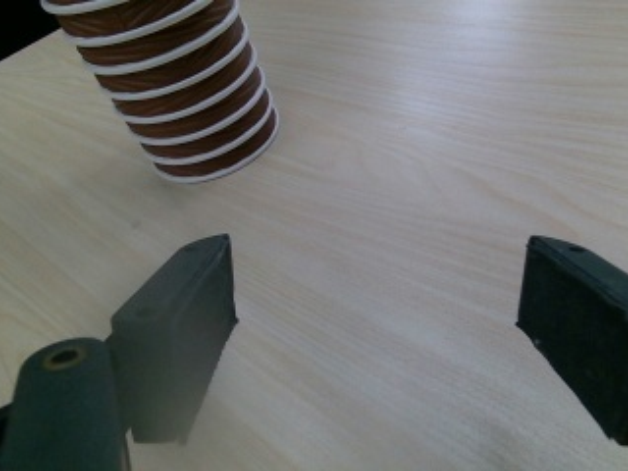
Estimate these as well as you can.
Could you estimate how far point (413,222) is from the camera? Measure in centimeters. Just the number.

19.7

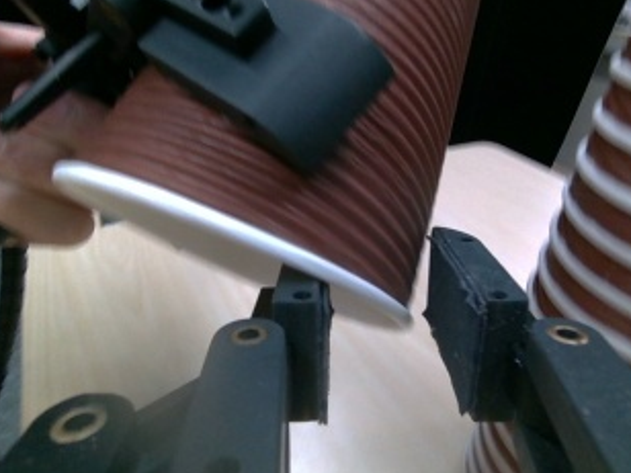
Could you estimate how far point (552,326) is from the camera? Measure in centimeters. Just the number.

6.9

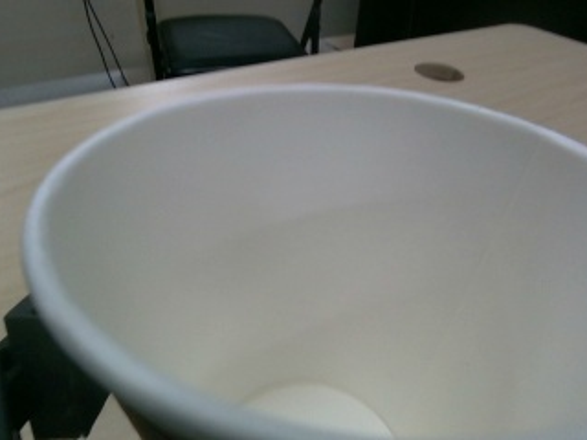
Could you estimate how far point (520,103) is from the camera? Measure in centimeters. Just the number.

36.0

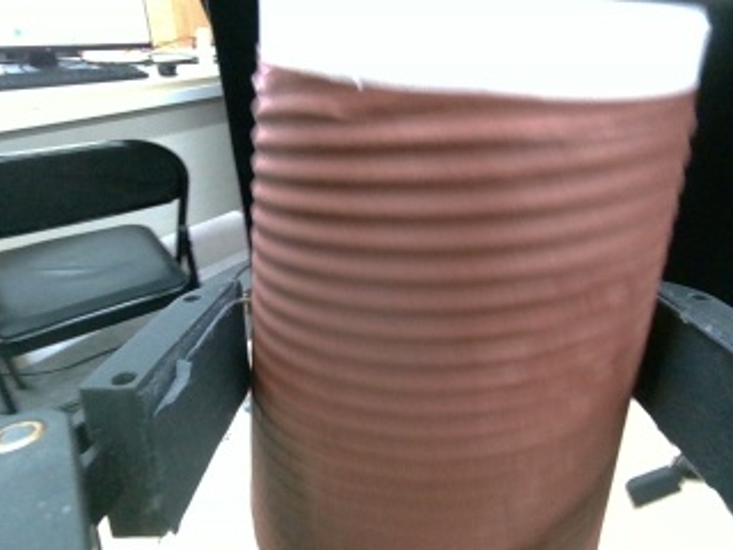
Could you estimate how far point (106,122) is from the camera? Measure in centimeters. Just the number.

146.5

